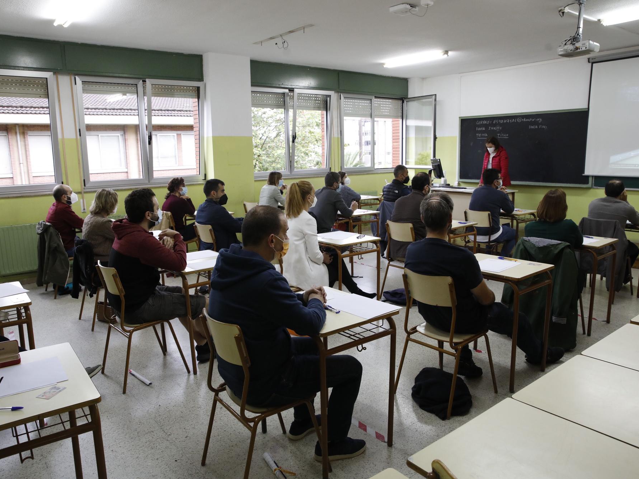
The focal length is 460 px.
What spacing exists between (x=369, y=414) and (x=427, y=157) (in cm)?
755

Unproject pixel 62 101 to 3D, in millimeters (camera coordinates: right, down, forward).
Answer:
(-3227, -1729, 5719)

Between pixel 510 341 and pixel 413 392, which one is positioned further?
pixel 510 341

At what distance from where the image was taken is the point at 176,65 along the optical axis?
21.2 feet

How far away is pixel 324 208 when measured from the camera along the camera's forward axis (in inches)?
192

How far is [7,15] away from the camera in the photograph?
4.54 meters

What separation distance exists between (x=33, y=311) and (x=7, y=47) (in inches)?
123

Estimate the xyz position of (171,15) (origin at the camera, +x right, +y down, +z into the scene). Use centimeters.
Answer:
(-150, -228, 465)

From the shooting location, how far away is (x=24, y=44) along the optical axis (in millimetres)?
5368

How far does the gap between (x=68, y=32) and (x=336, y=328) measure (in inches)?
205

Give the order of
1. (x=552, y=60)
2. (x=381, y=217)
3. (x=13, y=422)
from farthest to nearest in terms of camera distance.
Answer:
(x=552, y=60) → (x=381, y=217) → (x=13, y=422)

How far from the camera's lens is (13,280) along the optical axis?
5.52 metres

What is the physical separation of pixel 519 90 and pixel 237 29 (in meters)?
5.00

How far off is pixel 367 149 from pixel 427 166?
1.30 metres

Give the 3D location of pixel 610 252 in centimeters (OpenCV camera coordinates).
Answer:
(243, 11, 387)

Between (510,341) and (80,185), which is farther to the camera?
(80,185)

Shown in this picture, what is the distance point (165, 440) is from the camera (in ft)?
7.95

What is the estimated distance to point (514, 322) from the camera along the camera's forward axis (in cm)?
275

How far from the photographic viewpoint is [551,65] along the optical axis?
24.1 feet

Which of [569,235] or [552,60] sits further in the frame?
[552,60]

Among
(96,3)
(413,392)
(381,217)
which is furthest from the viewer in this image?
(381,217)

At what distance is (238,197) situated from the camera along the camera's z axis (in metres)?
7.08

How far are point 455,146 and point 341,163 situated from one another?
2.25 meters
